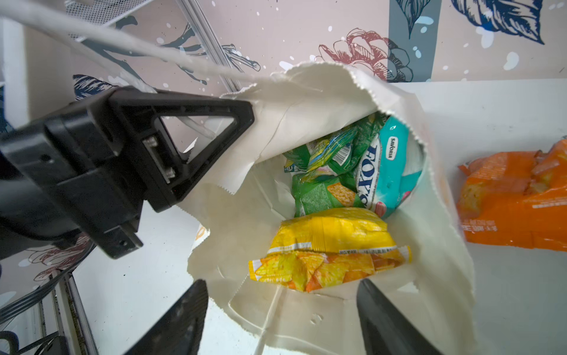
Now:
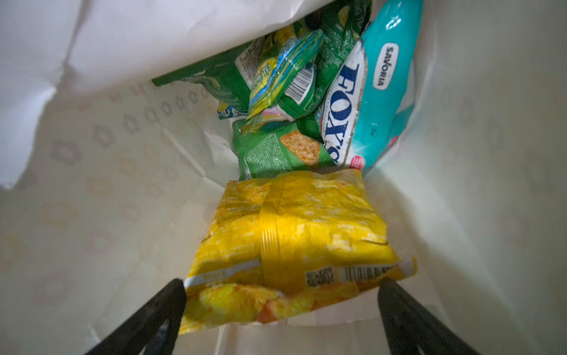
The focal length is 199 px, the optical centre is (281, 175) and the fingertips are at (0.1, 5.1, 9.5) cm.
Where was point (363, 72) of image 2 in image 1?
[380, 150]
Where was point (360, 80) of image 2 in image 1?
[378, 153]
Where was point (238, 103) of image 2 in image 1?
[301, 162]
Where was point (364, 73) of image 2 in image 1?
[380, 150]
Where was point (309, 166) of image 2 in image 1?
[346, 206]
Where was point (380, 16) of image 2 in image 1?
[387, 122]
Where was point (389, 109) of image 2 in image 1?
[397, 172]
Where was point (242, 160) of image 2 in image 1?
[298, 200]
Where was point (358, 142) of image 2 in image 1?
[379, 191]
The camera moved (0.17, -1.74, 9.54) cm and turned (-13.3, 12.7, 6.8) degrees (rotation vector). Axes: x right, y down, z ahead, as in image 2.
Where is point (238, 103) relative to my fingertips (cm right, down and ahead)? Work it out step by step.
Same point in image 1: (301, 162)
Lens distortion: small
Corrected for the turn = (301, 162) rotated by (13.3, -12.7, -6.8) degrees = (252, 114)
Parallax in x = 252 - 238 = 14 px
Pixels from centre = 252 - 281 = -29 px
Depth = (focal length × move right - pixels from centre × move ahead) / parallax = (199 × 0.17 - (-29) × 9.54) / 14 = (33.83 - (-276.66)) / 14 = 310.49 / 14 = 22.2 cm
Right of the camera ≈ -4.8 cm
Down from the camera ≈ -7.5 cm
From the fingertips = (right, down, depth) - fingertips = (-4.8, -7.5, 22.2) - (0.1, 5.1, 9.5) = (-4.9, -12.6, 12.7) cm
If I closed now, would that point be between the fingertips? no
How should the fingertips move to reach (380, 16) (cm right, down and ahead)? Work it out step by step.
Same point in image 1: (387, 122)
Lens distortion: small
Corrected for the turn = (387, 122) rotated by (13.3, -12.7, -6.8) degrees = (333, 65)
Parallax in y = 65 - 16 = 49 px
Pixels from centre = 65 - 175 = -110 px
Depth = (focal length × move down - pixels from centre × move ahead) / parallax = (199 × (-1.74) - (-110) × 9.54) / 49 = (-346.26 - (-1049.4)) / 49 = 703.14 / 49 = 14.3 cm
Right of the camera ≈ 7.2 cm
Down from the camera ≈ -10.6 cm
From the fingertips = (right, down, depth) - fingertips = (7.2, -10.6, 14.3) - (0.1, 5.1, 9.5) = (7.1, -15.7, 4.8) cm
If I closed now, would that point be between the fingertips? no
